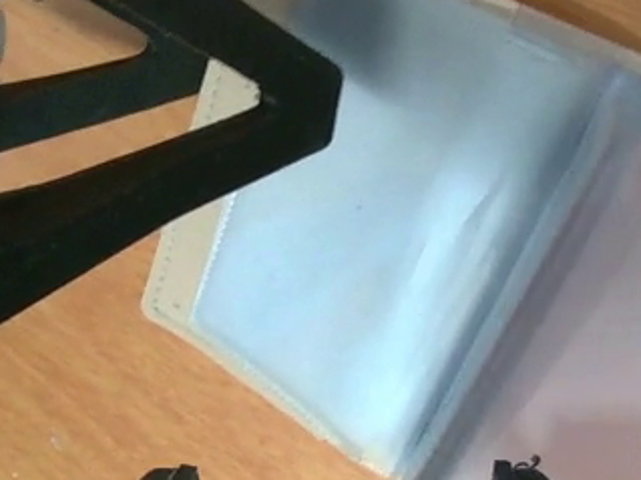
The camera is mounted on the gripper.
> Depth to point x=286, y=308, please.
Roughly 17.7 cm
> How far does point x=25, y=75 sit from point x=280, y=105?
Roughly 10.9 cm
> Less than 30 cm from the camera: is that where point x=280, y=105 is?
Yep
